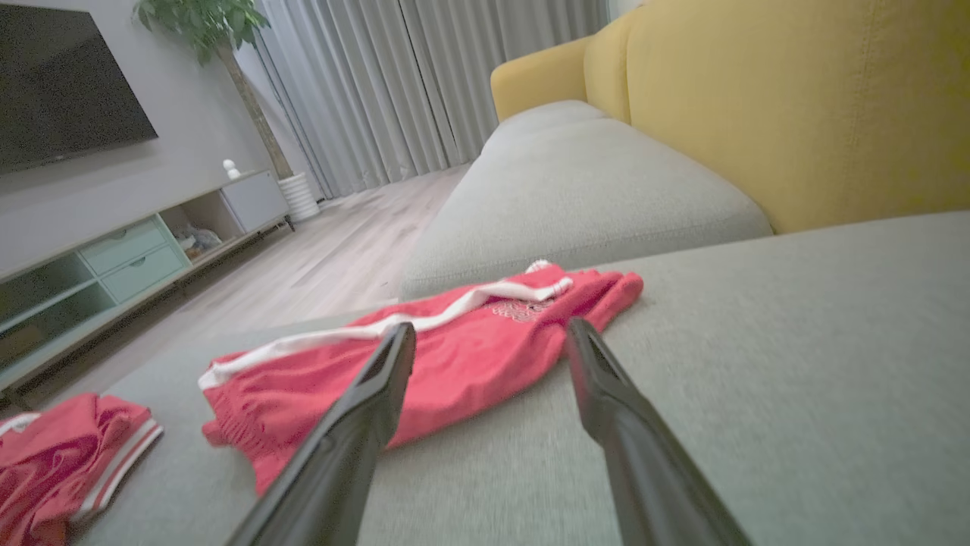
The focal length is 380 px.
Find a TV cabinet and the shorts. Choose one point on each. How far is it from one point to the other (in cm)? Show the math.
TV cabinet: pixel (114, 258), depth ≈ 172.4 cm
Shorts: pixel (469, 348), depth ≈ 25.4 cm
Difference in the image plane ≈ 177.3 cm
Depth difference = 172.4 − 25.4 = 147.0 cm
Straight-line distance = √(difference in the image plane² + depth difference²) = √(177.3² + 147.0²) = 230.3 cm
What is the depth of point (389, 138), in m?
3.486
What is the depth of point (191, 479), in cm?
25.2
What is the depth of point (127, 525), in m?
0.232
